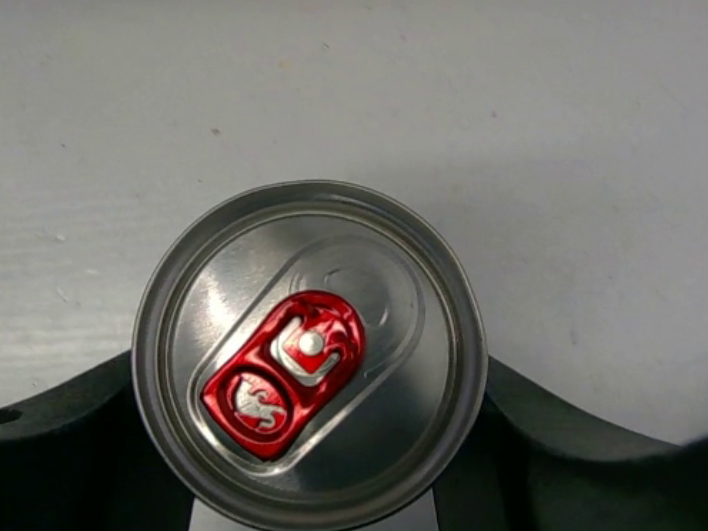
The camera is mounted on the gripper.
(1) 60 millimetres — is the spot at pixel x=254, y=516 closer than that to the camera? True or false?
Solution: False.
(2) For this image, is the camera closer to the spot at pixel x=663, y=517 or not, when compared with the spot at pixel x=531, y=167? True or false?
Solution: True.
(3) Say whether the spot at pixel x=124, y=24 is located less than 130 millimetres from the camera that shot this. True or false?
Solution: False.
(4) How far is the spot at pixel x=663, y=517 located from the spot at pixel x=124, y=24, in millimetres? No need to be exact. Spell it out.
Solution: Two hundred sixty-five millimetres.
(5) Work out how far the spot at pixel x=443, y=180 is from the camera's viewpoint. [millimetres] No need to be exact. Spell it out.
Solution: Two hundred forty-three millimetres.
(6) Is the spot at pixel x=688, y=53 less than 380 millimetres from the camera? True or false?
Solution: True.
